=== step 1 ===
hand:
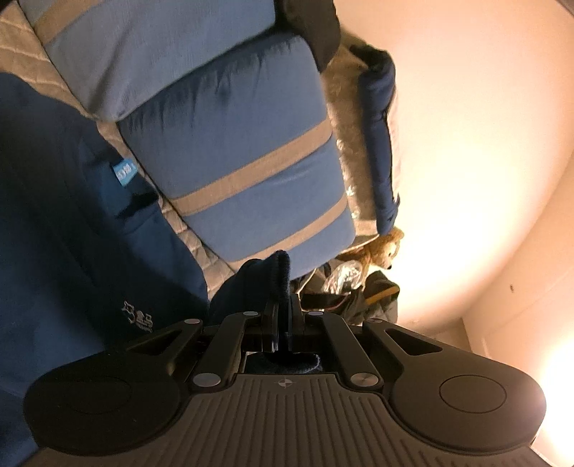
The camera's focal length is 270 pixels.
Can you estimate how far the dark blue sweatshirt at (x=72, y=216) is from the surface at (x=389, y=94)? 527 mm
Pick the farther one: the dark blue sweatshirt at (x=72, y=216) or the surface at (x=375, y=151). the surface at (x=375, y=151)
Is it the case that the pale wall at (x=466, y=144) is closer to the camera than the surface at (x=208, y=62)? no
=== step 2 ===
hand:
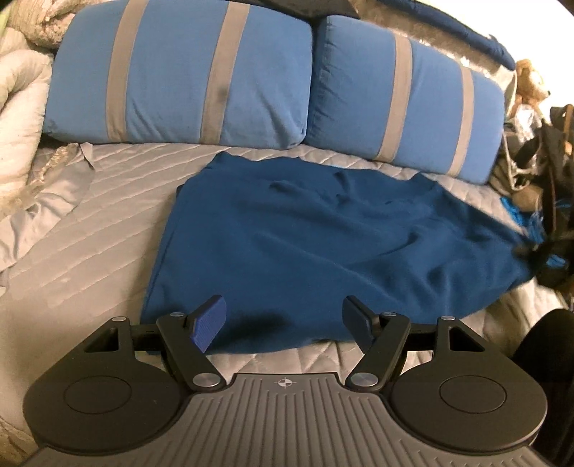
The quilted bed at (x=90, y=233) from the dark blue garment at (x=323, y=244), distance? 286 mm
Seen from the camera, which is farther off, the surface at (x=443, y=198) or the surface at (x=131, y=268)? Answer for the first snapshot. the surface at (x=443, y=198)
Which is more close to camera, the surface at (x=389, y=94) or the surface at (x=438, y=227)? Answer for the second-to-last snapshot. the surface at (x=389, y=94)
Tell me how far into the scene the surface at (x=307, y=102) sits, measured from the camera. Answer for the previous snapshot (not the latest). 365 mm
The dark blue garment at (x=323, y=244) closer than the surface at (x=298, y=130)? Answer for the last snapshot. yes
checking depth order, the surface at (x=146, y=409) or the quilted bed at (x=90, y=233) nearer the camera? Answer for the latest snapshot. the surface at (x=146, y=409)
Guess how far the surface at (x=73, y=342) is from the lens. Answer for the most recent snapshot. 173 mm
